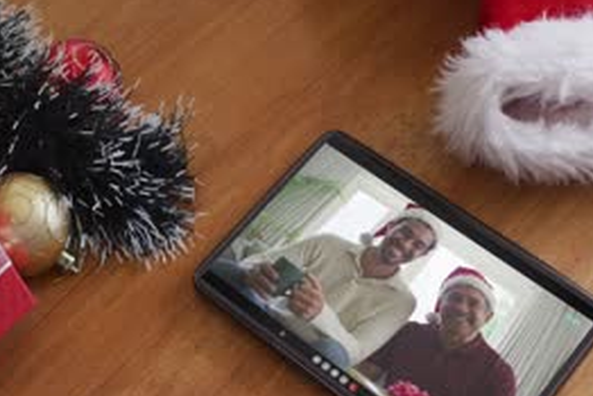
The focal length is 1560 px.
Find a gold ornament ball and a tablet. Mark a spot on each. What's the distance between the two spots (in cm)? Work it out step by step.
Gold ornament ball: pixel (28, 220), depth ≈ 94.4 cm
Tablet: pixel (404, 308), depth ≈ 95.6 cm
Offset in the image plane ≈ 23.5 cm
Depth offset = 95.6 − 94.4 = 1.2 cm
Distance = √(offset in the image plane² + depth offset²) = √(23.5² + 1.2²) = 23.5 cm
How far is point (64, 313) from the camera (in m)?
0.972
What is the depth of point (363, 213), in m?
0.982
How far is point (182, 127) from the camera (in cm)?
100.9
